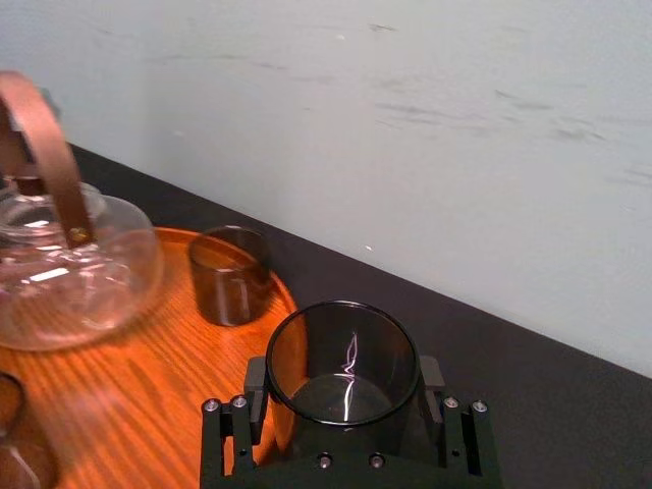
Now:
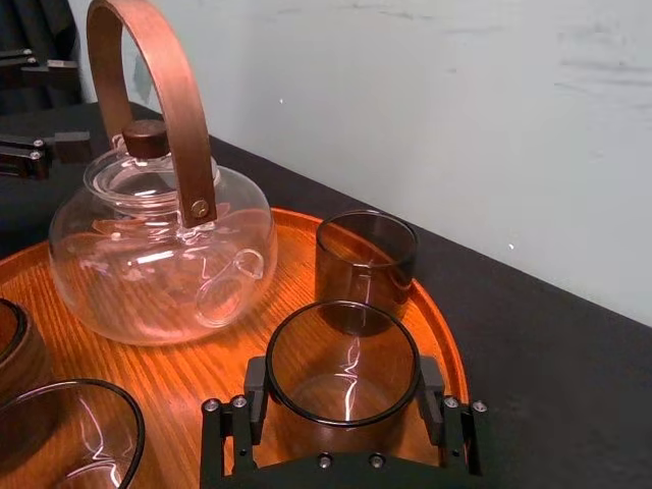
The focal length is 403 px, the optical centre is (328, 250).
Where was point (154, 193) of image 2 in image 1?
[44, 223]
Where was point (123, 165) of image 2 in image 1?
[17, 201]
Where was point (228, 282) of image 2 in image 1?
[115, 293]
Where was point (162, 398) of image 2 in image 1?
[60, 391]
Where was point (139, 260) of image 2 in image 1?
[33, 279]
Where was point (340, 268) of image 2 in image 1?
[209, 275]
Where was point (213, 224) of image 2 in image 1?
[96, 246]
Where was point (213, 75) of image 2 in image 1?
[114, 108]
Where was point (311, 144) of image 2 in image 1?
[206, 169]
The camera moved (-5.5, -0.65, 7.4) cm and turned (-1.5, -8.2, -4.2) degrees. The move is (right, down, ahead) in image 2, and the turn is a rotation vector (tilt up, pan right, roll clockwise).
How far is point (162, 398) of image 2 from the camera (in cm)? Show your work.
Match in image 1: (60, 391)
Lens distortion: small
Without the rotation = (60, 391) rotated by (1.5, 8.2, 4.2) degrees = (130, 352)
Disparity in y = 352 - 398 = -46 px
Pixels from centre = 352 - 250 = 102 px
Depth = (focal length · move down - pixels from centre · move ahead) / disparity = (403 · (-0.65) - 102 · 7.4) / (-46) = (-261.95 - 754.8) / (-46) = -1016.75 / (-46) = 22.1 cm
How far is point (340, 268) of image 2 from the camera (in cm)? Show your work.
Match in image 1: (209, 275)
Lens distortion: small
Without the rotation = (209, 275) rotated by (1.5, 8.2, 4.2) degrees = (269, 257)
Disparity in x = 269 - 340 = -71 px
Pixels from centre = 269 - 328 = -59 px
Depth = (focal length · move right - pixels from centre · move ahead) / disparity = (403 · (-5.5) - (-59) · 7.4) / (-71) = (-2216.5 - (-436.6)) / (-71) = -1779.9 / (-71) = 25.1 cm
